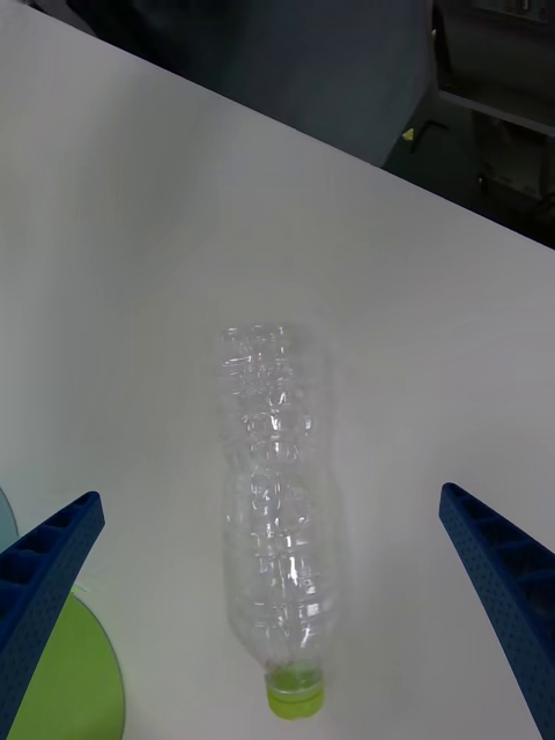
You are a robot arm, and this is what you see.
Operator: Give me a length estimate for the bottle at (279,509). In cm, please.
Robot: 21.2 centimetres.
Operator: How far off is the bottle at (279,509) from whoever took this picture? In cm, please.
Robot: 28.3 centimetres.
